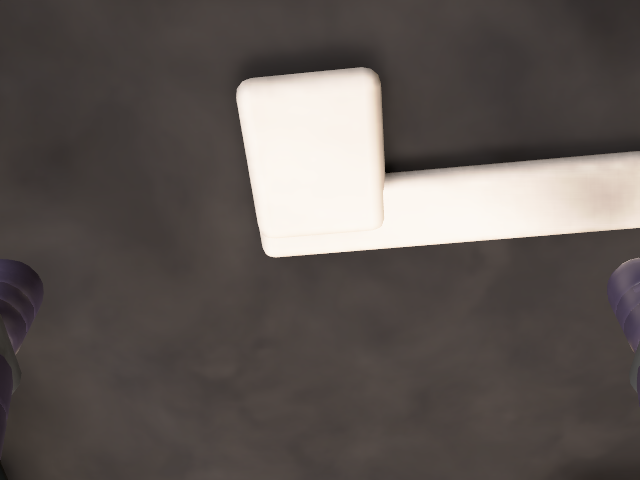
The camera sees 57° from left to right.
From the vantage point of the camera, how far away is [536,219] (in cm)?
17.9

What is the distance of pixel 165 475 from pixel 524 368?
154 millimetres

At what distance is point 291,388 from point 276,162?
97 millimetres

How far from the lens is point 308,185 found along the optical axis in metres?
0.17

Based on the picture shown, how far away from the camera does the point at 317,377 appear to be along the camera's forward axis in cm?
22.3

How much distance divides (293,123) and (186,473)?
16.5 centimetres

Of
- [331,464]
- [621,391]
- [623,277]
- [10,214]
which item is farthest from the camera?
[331,464]

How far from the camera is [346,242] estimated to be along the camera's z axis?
18.4 centimetres

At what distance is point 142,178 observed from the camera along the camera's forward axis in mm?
182

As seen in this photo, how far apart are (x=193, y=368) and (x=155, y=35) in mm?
120

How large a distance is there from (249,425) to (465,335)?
9.3cm

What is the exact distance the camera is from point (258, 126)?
163 millimetres

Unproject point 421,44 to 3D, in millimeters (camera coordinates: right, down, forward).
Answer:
(28, -53, 161)

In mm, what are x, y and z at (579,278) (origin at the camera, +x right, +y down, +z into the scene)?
(87, 13, 200)

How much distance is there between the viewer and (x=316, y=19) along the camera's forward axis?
0.16m

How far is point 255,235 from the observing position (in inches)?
7.55

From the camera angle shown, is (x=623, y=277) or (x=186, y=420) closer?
(x=623, y=277)

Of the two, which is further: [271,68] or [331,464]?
[331,464]

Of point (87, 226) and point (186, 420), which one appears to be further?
point (186, 420)

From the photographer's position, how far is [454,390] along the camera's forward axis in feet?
0.74

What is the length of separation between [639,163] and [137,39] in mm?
146

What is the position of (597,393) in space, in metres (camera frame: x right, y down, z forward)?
(0.106, 0.059, 0.226)

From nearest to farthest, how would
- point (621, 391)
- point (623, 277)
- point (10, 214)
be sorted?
point (623, 277) < point (10, 214) < point (621, 391)
